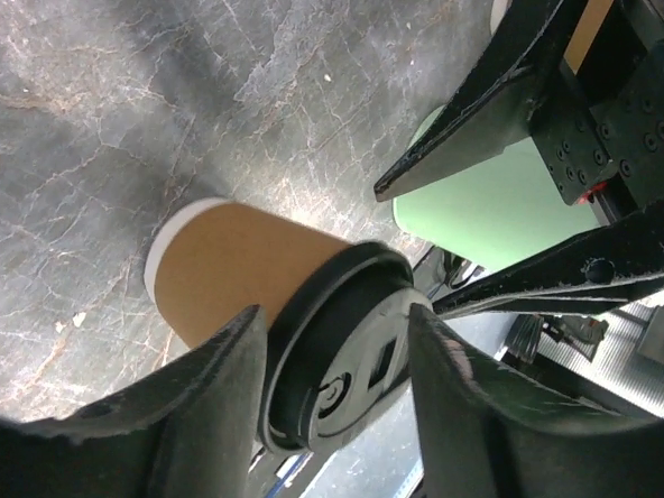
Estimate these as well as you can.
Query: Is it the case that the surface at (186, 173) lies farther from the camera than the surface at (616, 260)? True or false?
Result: True
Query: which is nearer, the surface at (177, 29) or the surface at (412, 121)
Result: The surface at (177, 29)
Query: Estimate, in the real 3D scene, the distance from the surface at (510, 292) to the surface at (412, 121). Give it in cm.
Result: ~19 cm
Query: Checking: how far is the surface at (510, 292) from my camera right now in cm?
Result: ~17 cm
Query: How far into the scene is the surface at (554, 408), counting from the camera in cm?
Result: ~7 cm
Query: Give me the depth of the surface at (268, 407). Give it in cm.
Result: ~14 cm
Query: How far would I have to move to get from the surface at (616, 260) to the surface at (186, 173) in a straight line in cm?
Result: ~16 cm
